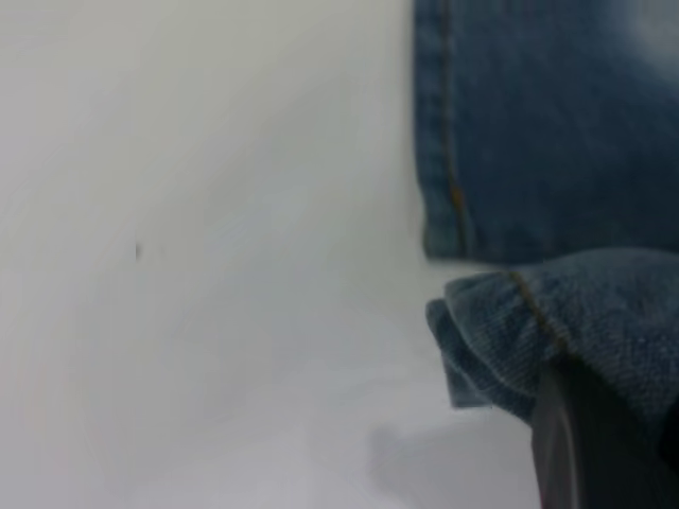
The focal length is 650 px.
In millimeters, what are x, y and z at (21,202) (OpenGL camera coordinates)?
(-181, 33, -365)

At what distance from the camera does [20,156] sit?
372mm

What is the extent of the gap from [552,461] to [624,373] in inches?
0.83

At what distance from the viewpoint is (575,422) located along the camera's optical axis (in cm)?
10.2

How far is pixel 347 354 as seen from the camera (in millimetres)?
275

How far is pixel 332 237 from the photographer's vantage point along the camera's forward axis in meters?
0.288

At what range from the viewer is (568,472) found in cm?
9.4

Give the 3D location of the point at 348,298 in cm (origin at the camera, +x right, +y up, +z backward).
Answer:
(0.1, -1.6, -28.0)

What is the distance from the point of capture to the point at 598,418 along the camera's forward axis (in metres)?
0.103

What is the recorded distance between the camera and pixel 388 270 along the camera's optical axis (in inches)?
10.82

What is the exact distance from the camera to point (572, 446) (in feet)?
0.316

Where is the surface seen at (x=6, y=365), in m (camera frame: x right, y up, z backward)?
(-0.180, -0.055, -0.348)

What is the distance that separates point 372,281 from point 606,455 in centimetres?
18.6

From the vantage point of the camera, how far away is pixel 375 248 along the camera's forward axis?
279 millimetres
